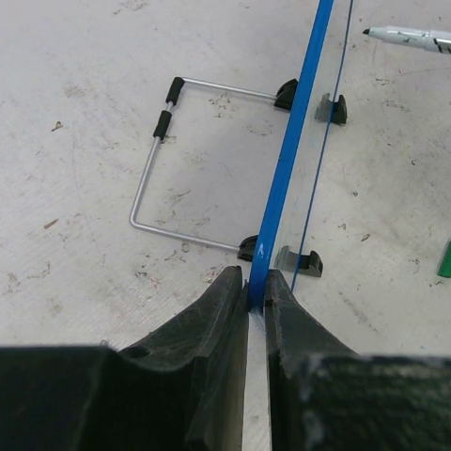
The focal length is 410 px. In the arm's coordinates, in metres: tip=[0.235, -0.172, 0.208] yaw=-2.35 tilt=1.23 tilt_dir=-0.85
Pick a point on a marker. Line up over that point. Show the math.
Marker: pixel (448, 42)
Spot straight below the gripper: (254, 276)
Error right in the image ≈ 0.096 m
Error up in the image ≈ 0.124 m
Image right, in the arm's axes = (cos(yaw), sin(yaw)) = (cos(-2.35), sin(-2.35)) = (-0.703, -0.711)
Image up, in the arm's axes = (-sin(yaw), cos(yaw)) = (0.711, -0.703)
Move = error right * image right + error up * image up = 0.096 * (-0.703, -0.711) + 0.124 * (0.711, -0.703) = (0.021, -0.155) m
Goal = tip + move = (0.235, -0.172) + (0.021, -0.155) = (0.256, -0.327) m
Distance to move = sqrt(0.021^2 + (-0.155)^2) = 0.156 m
Lined up to begin with (within 0.02 m)? 0.156 >= 0.02, so no
